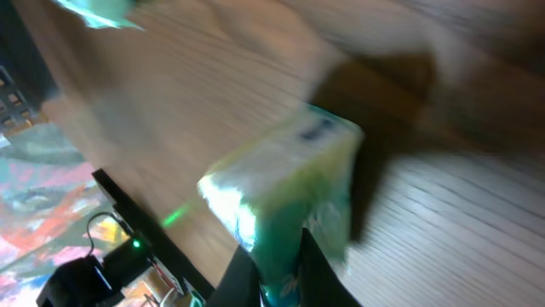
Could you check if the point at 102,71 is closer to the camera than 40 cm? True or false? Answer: True
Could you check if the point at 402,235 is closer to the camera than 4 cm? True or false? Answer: False
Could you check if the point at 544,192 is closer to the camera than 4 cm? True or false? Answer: False
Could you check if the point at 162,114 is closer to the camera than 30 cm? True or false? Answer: True
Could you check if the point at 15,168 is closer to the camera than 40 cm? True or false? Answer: False
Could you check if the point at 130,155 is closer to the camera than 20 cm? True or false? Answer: False
